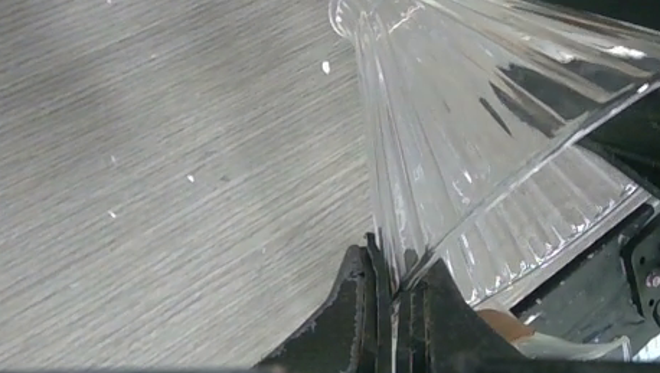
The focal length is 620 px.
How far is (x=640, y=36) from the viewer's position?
12.4 cm

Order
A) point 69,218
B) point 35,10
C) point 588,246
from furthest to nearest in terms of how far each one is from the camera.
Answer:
point 588,246, point 69,218, point 35,10

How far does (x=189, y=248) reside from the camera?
0.289 metres

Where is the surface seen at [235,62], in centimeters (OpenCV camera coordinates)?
(-4.0, -5.4, 28.0)

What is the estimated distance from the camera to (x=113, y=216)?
0.271 metres

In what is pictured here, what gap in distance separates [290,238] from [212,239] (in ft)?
0.125

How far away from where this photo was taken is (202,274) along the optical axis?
294 millimetres

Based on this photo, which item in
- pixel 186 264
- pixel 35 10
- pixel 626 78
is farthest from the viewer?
pixel 186 264

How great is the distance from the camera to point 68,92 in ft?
0.835

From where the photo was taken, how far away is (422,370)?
2.89 inches

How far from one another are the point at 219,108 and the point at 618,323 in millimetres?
335

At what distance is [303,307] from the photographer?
321 mm

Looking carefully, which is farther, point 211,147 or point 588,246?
point 588,246

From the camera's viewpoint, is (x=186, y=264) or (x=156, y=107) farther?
(x=186, y=264)

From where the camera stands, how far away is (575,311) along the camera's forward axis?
41.6 cm

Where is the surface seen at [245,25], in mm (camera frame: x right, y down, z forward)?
(-36, -71, 278)

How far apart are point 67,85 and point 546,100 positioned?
0.639ft

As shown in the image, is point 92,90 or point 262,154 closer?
point 92,90

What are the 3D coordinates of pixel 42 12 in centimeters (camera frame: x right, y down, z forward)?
(-10.6, -6.5, 24.5)

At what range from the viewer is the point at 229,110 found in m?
0.283

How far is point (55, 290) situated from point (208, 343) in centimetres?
7.1

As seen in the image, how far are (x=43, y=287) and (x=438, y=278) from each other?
20.4 cm

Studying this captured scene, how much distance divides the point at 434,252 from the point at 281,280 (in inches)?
7.71
